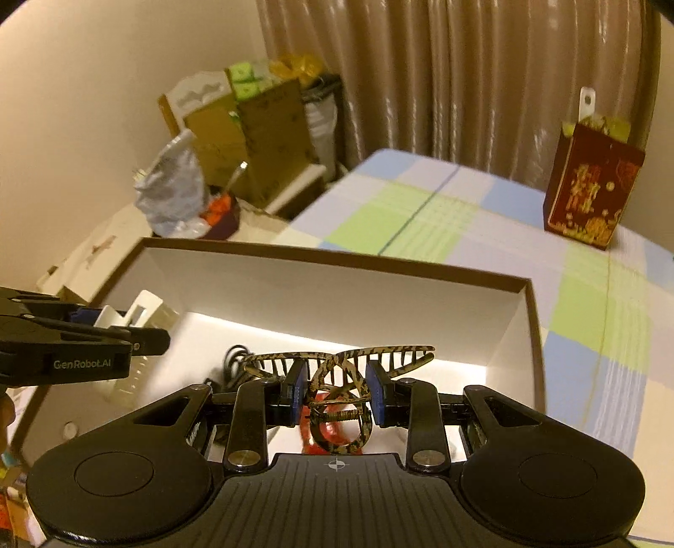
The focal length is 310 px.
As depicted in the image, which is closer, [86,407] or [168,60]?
[86,407]

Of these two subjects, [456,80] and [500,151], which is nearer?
[456,80]

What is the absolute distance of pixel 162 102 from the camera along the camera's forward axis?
2.948ft

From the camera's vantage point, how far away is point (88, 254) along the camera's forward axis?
1008mm

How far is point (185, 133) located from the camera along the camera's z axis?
0.782 metres

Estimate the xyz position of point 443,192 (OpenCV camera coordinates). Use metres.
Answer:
(0.164, -0.152, 0.446)

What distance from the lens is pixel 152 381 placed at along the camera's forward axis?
0.288m

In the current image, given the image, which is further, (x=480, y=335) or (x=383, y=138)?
(x=383, y=138)

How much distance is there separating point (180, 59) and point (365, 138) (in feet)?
3.414

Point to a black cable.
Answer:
[236,358]

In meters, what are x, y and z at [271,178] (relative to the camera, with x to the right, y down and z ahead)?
(-0.235, -0.410, 1.065)

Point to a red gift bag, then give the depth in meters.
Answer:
(589,189), 0.280 meters

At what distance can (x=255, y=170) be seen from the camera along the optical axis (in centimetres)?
96.5

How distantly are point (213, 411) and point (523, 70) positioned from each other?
55.20 inches

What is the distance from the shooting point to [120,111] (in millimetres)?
976

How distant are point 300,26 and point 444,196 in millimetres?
1438

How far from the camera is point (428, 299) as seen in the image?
0.214 metres

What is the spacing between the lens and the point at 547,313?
0.930ft

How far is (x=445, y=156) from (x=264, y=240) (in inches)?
36.34
